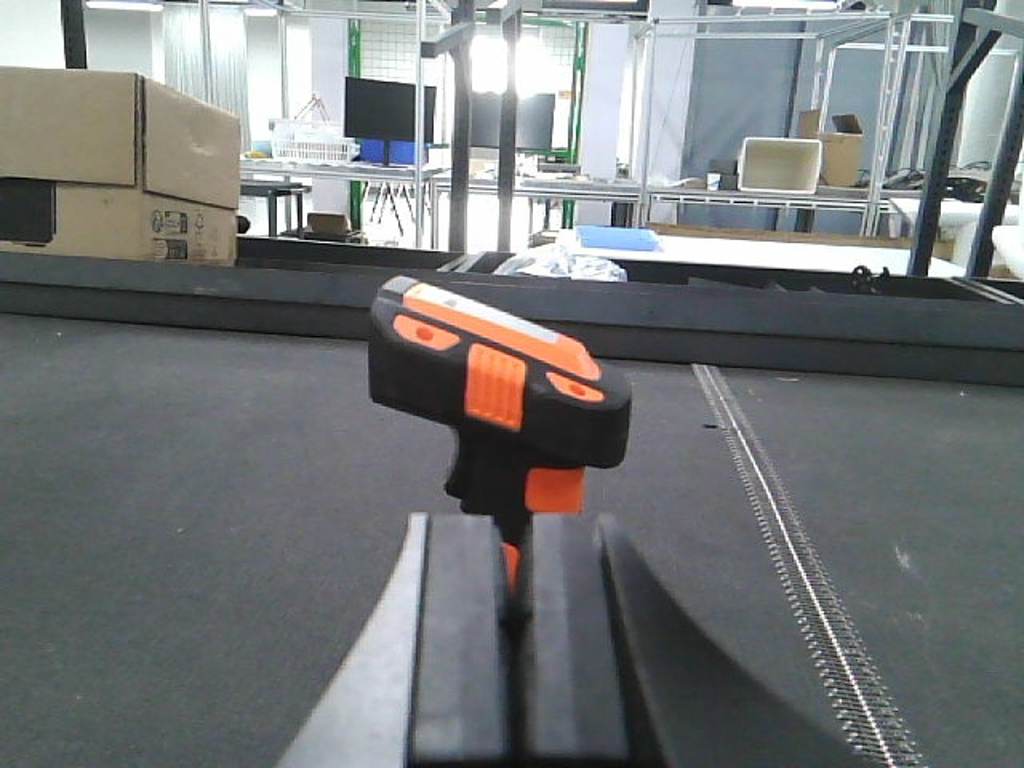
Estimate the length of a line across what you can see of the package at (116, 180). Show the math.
True span ≈ 21.2 cm
Endpoints: (113, 256), (122, 74)
Span in pixels = √((122 − 113)² + (256 − 74)²) = 182 px
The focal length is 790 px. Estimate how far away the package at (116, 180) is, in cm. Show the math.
Depth = focal length × true span ÷ span in pixels = 790 × 21.2 ÷ 182 = 92.0 cm
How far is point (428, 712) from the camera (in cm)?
8.0
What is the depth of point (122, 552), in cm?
45.6
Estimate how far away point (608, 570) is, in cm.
10.2
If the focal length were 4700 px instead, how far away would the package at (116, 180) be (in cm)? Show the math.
Depth = focal length × true span ÷ span in pixels = 4700 × 21.2 ÷ 182 = 547.5 cm
